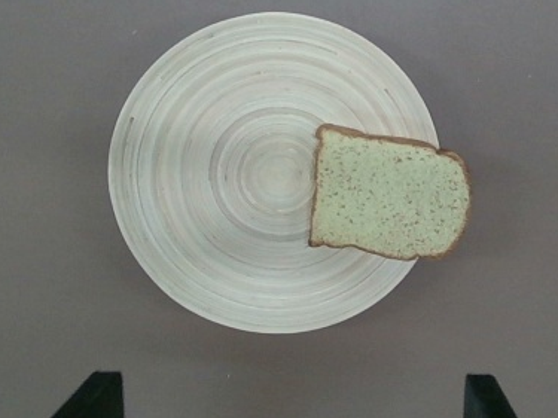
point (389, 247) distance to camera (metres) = 0.52
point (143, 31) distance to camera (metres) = 0.52
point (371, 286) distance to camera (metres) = 0.55
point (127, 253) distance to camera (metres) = 0.59
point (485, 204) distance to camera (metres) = 0.55
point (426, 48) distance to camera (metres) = 0.51
